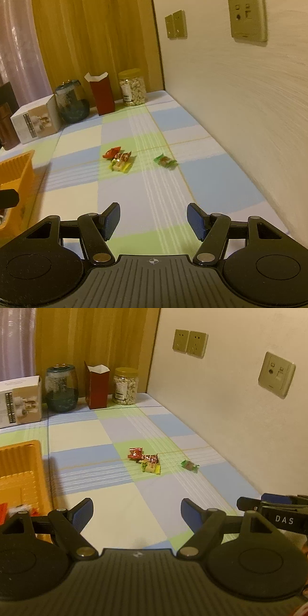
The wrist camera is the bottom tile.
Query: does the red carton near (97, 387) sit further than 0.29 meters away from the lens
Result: yes
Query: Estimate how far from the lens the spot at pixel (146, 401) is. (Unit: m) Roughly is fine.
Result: The spot at pixel (146, 401) sits about 0.75 meters away.
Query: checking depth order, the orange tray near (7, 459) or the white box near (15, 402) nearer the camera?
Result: The orange tray.
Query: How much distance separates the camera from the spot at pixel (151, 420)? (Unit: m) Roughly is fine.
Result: Around 0.62 meters.
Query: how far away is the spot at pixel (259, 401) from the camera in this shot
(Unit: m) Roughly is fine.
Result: I'd estimate 0.38 meters.
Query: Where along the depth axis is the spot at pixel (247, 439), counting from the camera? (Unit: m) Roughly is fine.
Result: I'd say 0.44 meters.
